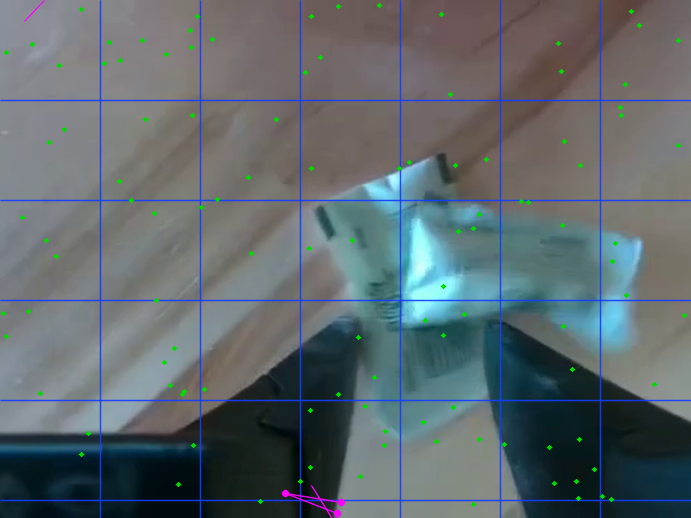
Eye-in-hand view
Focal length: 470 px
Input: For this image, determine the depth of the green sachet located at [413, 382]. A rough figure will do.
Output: 0.10 metres.
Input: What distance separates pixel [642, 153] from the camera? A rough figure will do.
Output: 0.09 metres.
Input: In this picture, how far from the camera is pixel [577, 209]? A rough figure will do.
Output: 0.09 metres.
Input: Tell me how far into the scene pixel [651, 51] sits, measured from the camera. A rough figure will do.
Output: 0.09 metres.
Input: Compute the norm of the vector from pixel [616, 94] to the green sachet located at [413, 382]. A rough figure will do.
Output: 0.07 metres.
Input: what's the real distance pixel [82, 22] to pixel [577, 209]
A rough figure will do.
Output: 0.09 metres.
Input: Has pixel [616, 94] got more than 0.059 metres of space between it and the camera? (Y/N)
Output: Y.
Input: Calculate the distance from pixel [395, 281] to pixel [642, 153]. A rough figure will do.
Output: 0.06 metres.
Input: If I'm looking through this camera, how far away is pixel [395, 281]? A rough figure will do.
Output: 0.09 metres.
